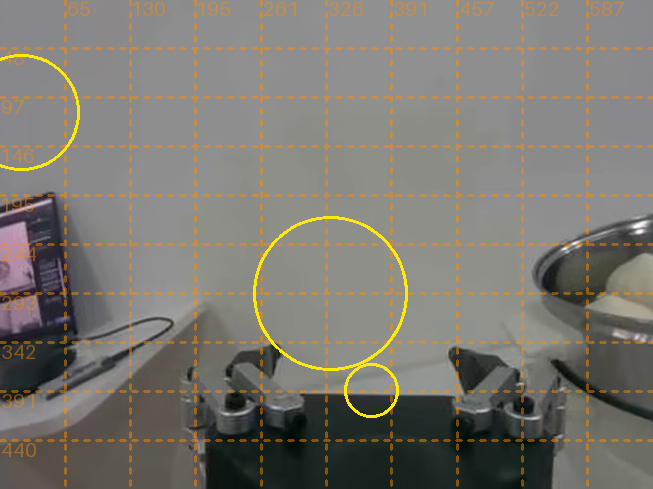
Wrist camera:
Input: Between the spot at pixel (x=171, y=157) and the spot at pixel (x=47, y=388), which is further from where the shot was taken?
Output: the spot at pixel (x=171, y=157)
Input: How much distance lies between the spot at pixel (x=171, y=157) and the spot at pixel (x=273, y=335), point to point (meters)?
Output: 0.35 meters
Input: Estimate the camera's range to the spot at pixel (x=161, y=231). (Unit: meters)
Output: 0.78 meters
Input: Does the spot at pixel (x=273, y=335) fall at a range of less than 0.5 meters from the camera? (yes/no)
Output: no
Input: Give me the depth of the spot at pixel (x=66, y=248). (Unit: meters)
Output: 0.81 meters
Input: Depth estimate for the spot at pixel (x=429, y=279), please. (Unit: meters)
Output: 0.72 meters
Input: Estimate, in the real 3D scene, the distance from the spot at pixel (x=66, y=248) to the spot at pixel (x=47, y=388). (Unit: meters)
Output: 0.37 meters
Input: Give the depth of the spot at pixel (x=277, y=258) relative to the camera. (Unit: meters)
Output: 0.75 meters
